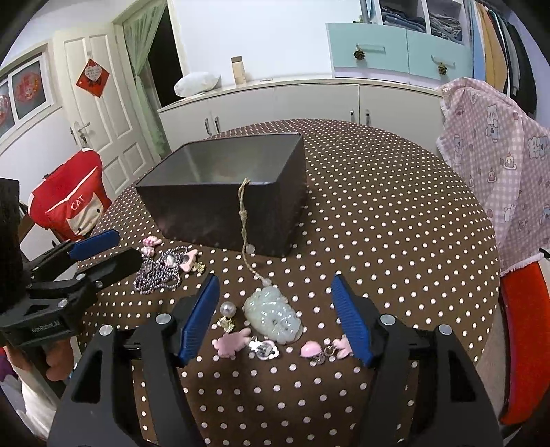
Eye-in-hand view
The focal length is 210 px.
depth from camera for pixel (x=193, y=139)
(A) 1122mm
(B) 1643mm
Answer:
A
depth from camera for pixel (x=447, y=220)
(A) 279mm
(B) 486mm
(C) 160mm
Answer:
C
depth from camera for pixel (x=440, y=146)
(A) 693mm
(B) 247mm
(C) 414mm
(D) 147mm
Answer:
A
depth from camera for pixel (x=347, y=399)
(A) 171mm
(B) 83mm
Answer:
B
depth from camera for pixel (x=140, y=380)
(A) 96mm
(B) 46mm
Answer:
A
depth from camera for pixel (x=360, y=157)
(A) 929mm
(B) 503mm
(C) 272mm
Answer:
C
